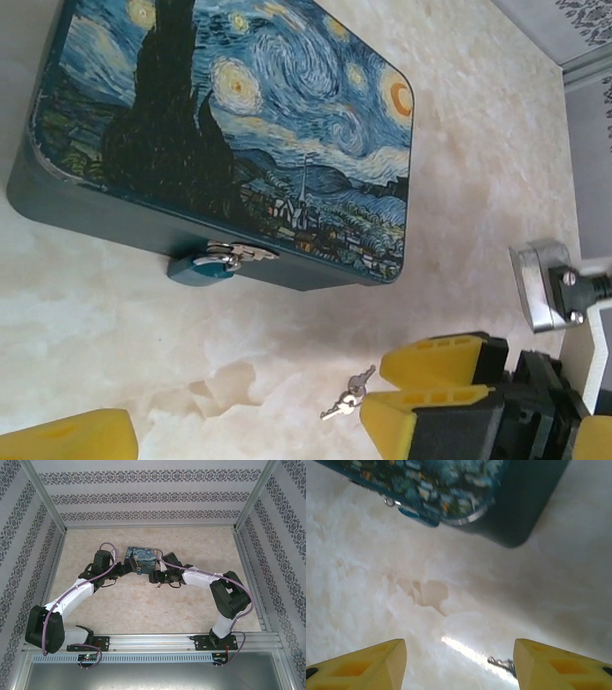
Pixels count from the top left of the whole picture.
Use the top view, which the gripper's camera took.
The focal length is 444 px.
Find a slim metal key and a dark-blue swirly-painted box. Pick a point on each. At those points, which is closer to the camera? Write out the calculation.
Slim metal key: at (348, 396), depth ≈ 30.4 cm
Dark-blue swirly-painted box: at (225, 124), depth ≈ 17.4 cm
Comparison: 17.4 < 30.4
Closer to the camera: dark-blue swirly-painted box
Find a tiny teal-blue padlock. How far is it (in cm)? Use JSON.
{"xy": [208, 265], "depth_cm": 21.1}
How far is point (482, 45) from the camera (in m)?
0.512
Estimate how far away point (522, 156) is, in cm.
55.5
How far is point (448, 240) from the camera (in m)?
0.414
